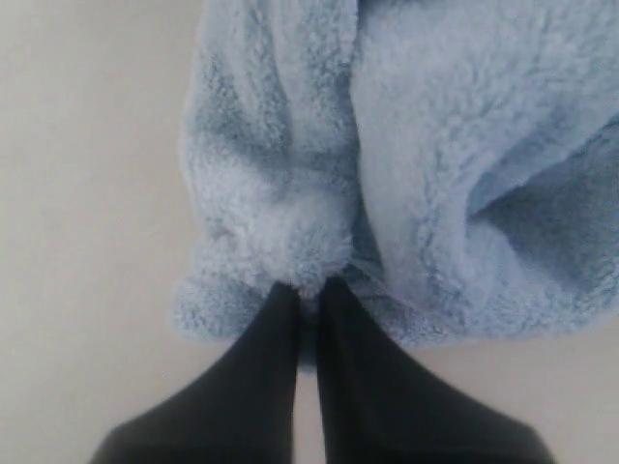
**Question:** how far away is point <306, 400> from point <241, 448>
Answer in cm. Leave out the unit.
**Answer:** 15.1

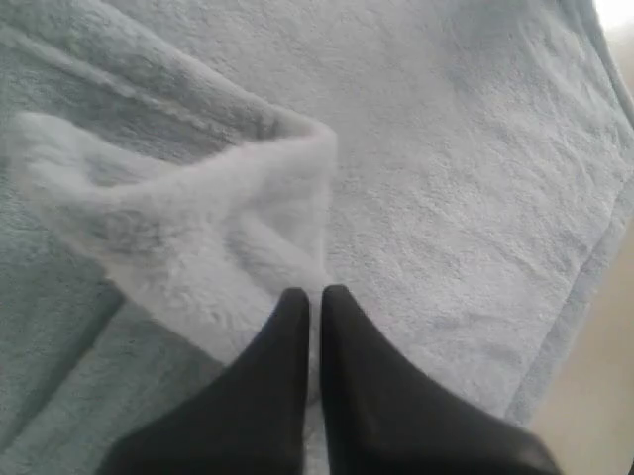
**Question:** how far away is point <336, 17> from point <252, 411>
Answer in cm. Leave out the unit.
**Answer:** 21.6

